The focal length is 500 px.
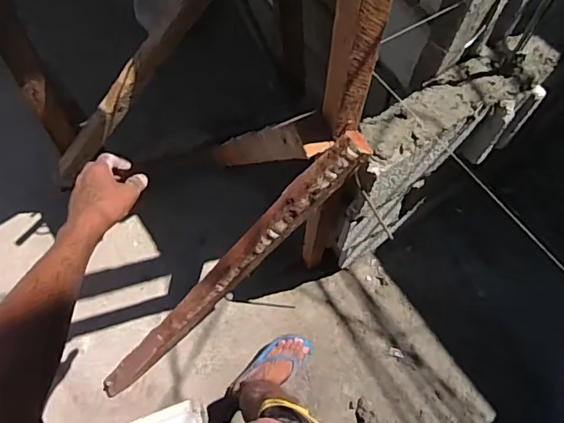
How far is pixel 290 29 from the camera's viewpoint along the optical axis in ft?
3.849

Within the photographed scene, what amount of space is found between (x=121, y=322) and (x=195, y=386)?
0.284 m

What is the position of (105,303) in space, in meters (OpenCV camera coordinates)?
(-0.497, 0.260, 1.437)

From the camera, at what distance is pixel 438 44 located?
0.853 metres

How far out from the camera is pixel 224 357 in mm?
1390

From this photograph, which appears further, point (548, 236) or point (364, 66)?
point (548, 236)

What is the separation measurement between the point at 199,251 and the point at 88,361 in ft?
1.381

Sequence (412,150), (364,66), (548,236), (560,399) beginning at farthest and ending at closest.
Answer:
(548,236) > (560,399) > (412,150) > (364,66)

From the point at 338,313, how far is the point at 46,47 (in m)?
1.168

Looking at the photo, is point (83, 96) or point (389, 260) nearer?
point (389, 260)

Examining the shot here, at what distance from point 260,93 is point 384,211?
1.602 ft

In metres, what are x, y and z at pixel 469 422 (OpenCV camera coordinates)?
(0.492, 0.554, 1.302)

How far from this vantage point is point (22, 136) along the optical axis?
5.177 feet

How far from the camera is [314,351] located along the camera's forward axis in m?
1.387

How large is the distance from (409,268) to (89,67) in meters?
1.228

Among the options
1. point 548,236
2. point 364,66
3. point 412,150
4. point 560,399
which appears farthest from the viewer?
point 548,236

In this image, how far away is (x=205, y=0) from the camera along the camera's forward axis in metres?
0.987

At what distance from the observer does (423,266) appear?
1.443 meters

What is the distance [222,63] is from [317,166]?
2.193 feet

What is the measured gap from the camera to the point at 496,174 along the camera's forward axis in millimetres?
1425

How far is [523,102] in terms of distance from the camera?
928mm

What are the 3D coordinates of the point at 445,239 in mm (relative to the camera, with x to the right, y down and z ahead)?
(474, 81, 1443)

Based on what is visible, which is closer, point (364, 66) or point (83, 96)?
point (364, 66)
